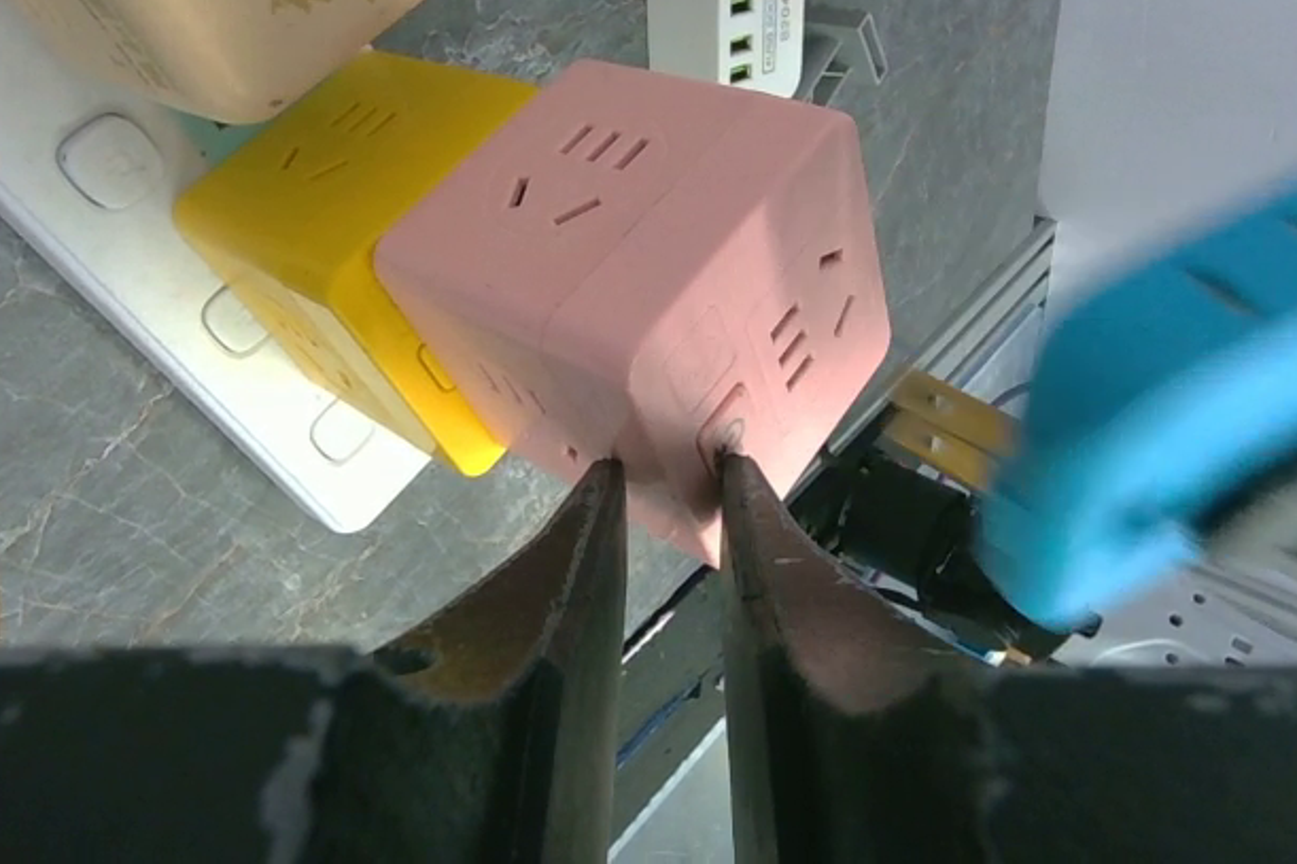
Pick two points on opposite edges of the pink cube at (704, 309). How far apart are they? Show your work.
Real size ≈ 7.7 cm
Edges: (514, 119), (826, 431)
Apparent size = √((826 − 514)² + (431 − 119)²) = 441 px
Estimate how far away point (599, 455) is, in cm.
14.8
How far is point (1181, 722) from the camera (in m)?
0.033
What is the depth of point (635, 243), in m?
0.132
